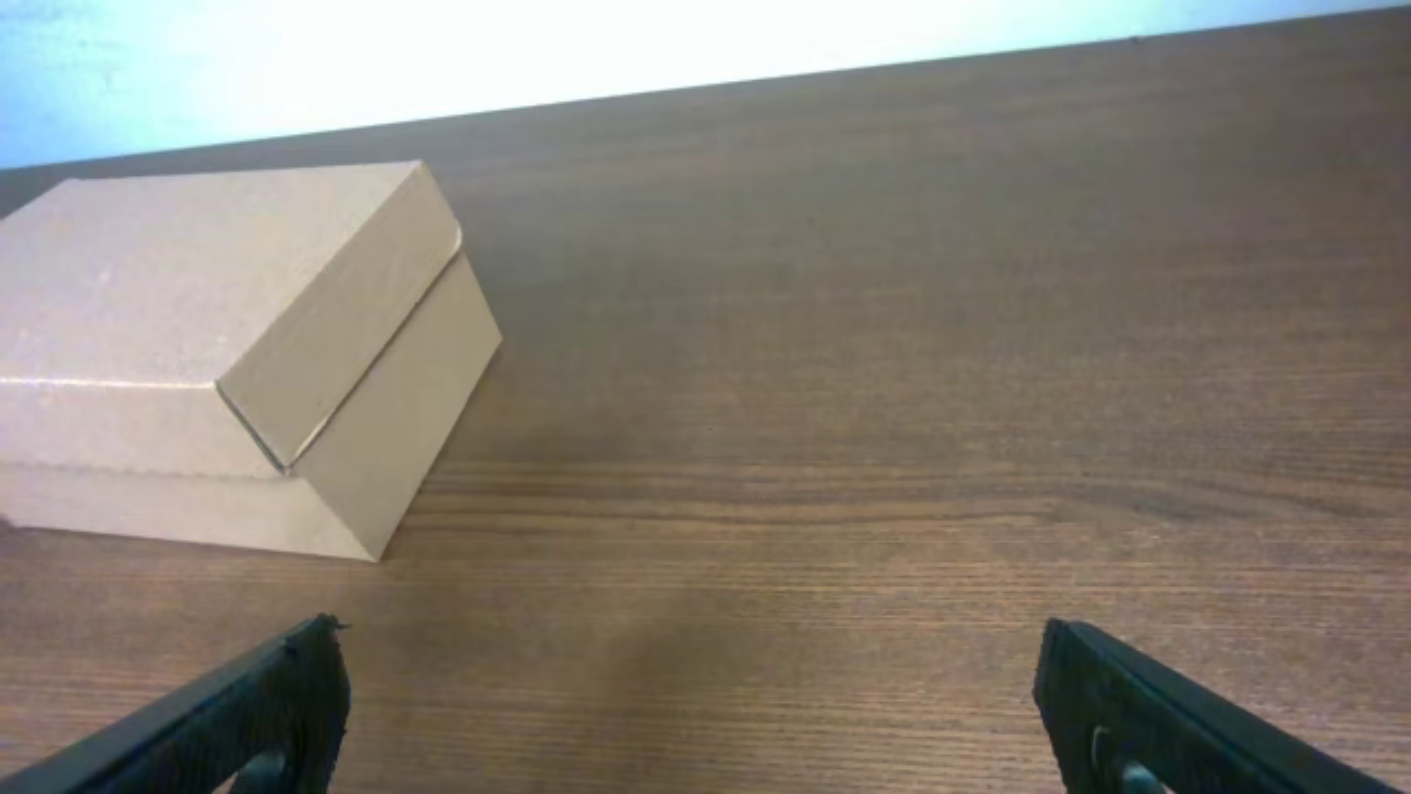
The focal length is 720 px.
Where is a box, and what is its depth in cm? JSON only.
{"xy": [252, 334], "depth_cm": 22.2}
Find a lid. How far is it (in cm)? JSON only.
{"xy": [212, 290], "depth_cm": 24.6}
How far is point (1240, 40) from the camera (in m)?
0.490
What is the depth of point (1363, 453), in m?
0.250
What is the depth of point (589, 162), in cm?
50.1
